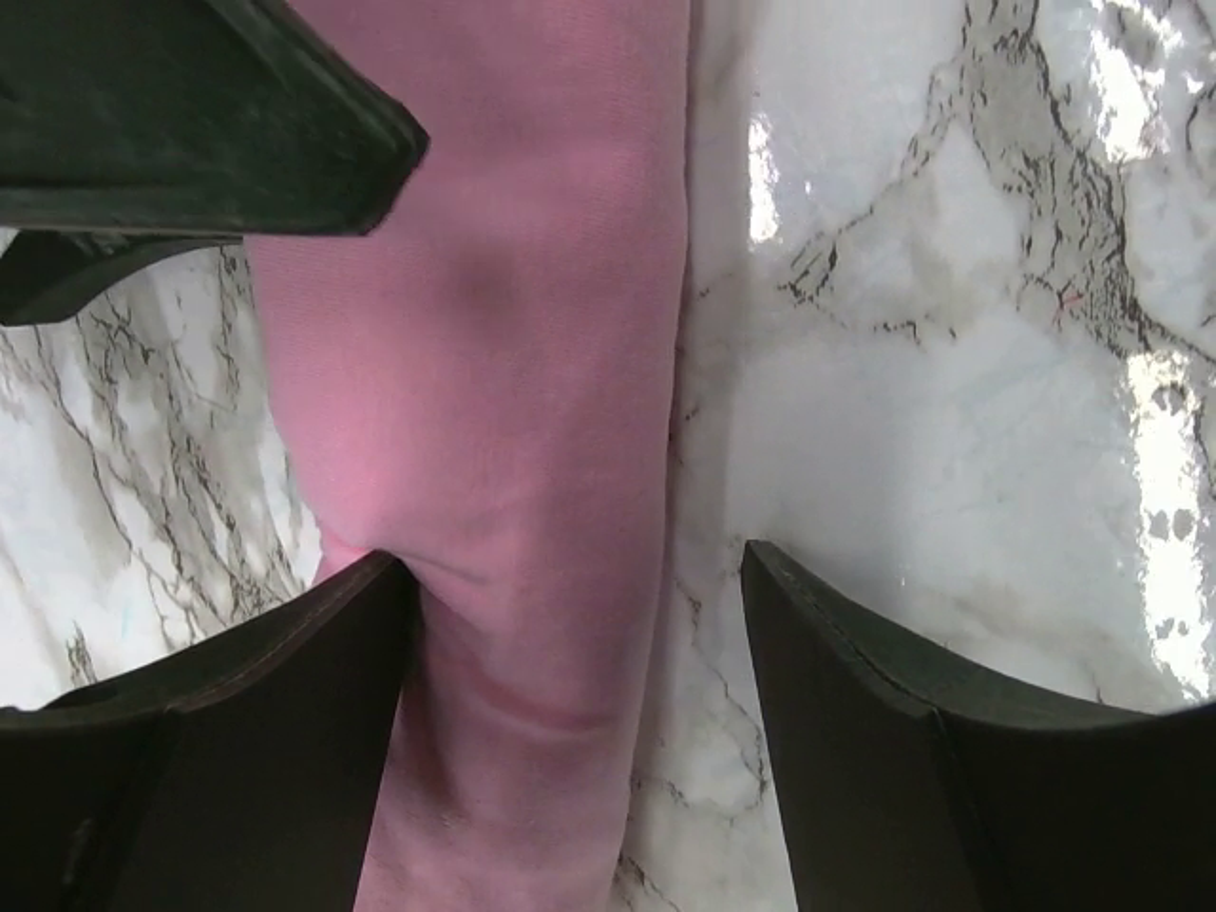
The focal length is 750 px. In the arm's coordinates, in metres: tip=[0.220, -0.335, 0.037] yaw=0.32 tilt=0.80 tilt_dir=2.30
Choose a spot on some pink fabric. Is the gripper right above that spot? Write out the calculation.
Pink fabric: at (470, 360)
Where the gripper would land: (581, 558)
Offset right in the image ~ -0.004 m
Offset up in the image ~ 0.040 m
Image right, in the arm's axes = (cos(yaw), sin(yaw)) = (cos(0.32), sin(0.32)) = (0.949, 0.315)
Image up, in the arm's axes = (-sin(yaw), cos(yaw)) = (-0.315, 0.949)
Move = offset right * image right + offset up * image up = -0.004 * (0.949, 0.315) + 0.040 * (-0.315, 0.949) = (-0.016, 0.037) m
Target = tip + move = (0.220, -0.335) + (-0.016, 0.037) = (0.204, -0.298) m
Length of the move = sqrt((-0.016)**2 + 0.037**2) = 0.040 m
Lined up (within 0.02 m)? 0.040 >= 0.02, so no
